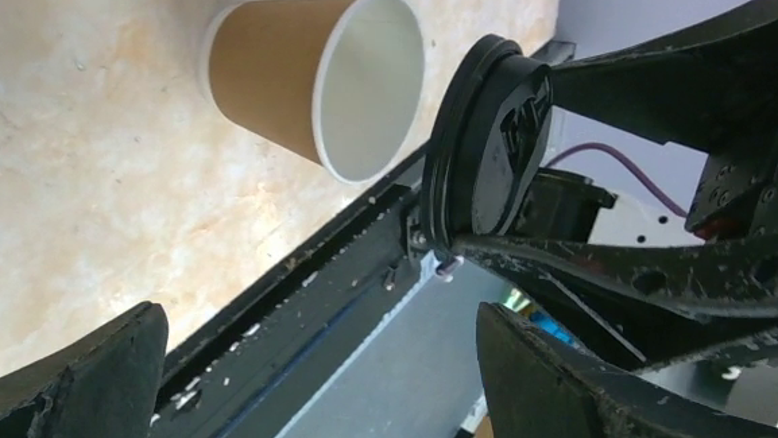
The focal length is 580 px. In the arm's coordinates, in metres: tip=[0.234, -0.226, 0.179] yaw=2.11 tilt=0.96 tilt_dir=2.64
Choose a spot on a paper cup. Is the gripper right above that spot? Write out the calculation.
Paper cup: pixel (312, 76)
Spot straight below the gripper: (13, 181)
Gap right in the picture ≈ 0.090 m
Gap up in the picture ≈ 0.041 m
Picture right, in the arm's axes = (cos(yaw), sin(yaw)) = (cos(2.11), sin(2.11)) = (-0.513, 0.858)
Picture up, in the arm's axes = (-sin(yaw), cos(yaw)) = (-0.858, -0.513)
Move = gap right × picture right + gap up × picture up = 0.090 × (-0.513, 0.858) + 0.041 × (-0.858, -0.513) = (-0.081, 0.056) m
Goal = tip + move = (0.234, -0.226) + (-0.081, 0.056) = (0.153, -0.170) m
Distance to move = √((-0.081)² + 0.056²) = 0.098 m
Lined up (within 0.02 m)? 0.098 ≥ 0.02, so no
